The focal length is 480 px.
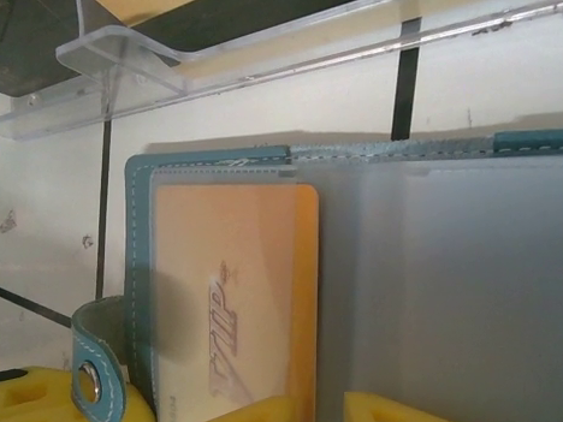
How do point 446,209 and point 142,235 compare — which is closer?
point 446,209

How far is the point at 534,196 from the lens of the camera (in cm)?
6.8

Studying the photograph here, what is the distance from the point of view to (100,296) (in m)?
0.157

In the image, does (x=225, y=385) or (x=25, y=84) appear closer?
(x=225, y=385)

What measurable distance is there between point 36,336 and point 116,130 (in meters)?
0.089

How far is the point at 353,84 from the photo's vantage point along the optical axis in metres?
0.100

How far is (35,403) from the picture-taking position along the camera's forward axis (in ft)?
0.410

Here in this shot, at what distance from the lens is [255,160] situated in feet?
0.348

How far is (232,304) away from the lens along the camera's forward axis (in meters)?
0.107

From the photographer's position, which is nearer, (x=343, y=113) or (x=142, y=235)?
(x=343, y=113)

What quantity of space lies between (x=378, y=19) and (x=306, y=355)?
0.220ft

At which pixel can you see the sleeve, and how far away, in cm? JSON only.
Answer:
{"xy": [504, 298], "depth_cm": 7.0}

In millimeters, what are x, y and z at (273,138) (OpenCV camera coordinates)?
(-2, -17, 113)

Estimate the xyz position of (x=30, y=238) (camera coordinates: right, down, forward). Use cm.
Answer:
(-9.5, 1.1, 18.5)

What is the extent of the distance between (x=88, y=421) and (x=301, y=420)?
0.058m

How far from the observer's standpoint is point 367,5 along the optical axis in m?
0.088

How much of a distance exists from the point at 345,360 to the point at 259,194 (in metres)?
0.039

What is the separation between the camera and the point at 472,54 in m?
0.085
